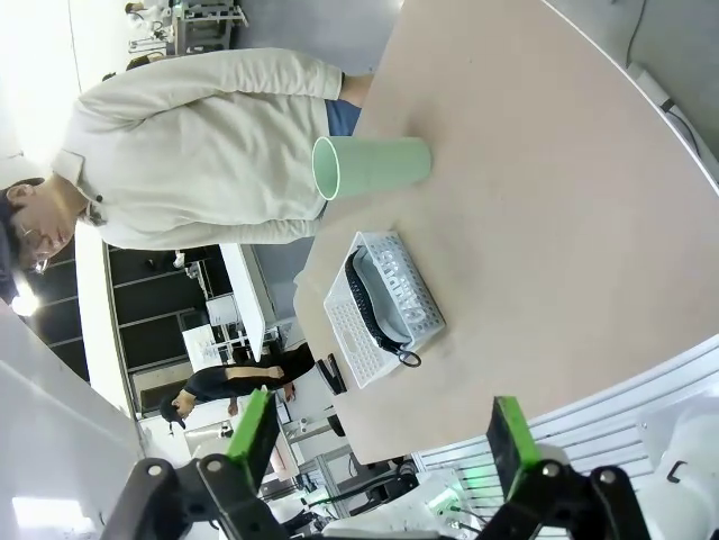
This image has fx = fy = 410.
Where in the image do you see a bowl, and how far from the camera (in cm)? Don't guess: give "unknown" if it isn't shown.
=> unknown
How far does point (322, 125) lie from the point of view of this shot? [cm] Reply in plain English.
=> 81.4cm from the camera.
Let me know the depth of point (525, 68). [cm] Reply in plain English.
=> It's roughly 37.9cm from the lens.
Is the cup nearer to the camera than point (557, 506), or the other way round? Reply in plain English. Don't guess: give "unknown" if it isn't shown.
=> Point (557, 506) is in front.
